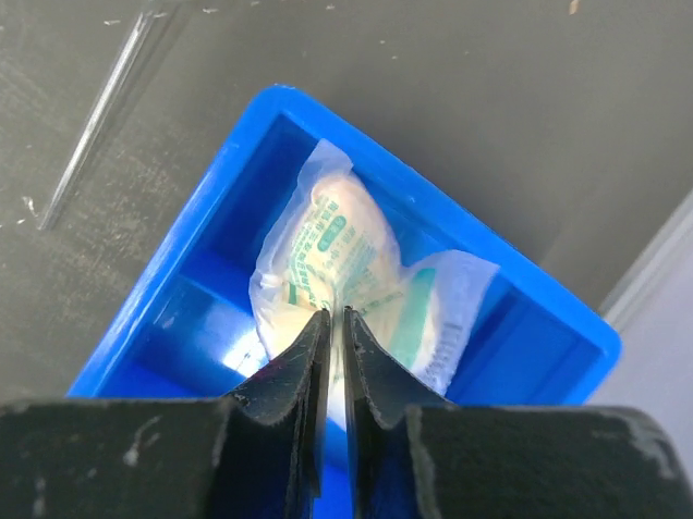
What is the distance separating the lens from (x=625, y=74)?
260mm

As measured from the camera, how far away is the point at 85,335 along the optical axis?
0.253 meters

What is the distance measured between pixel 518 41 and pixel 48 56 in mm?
256

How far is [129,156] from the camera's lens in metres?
0.234

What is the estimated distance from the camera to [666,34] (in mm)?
258

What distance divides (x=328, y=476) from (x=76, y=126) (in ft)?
0.841

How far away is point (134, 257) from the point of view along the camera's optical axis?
0.246m

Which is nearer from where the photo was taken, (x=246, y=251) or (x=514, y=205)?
(x=246, y=251)

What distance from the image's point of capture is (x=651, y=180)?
278mm

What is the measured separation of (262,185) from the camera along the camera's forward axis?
0.239 m

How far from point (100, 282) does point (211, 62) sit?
140mm

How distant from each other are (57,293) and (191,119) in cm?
12.8

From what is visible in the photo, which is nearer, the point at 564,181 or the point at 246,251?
the point at 246,251

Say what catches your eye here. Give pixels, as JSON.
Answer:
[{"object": "thin glass rod", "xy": [102, 113]}, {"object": "crinkly clear packet", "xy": [348, 260]}]

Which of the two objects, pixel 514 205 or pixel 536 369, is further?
pixel 514 205

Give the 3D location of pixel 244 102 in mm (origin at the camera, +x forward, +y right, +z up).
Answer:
(235, -56, 86)

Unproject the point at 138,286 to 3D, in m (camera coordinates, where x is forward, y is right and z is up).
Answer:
(0.166, -0.081, -0.011)

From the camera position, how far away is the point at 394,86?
24.4 cm
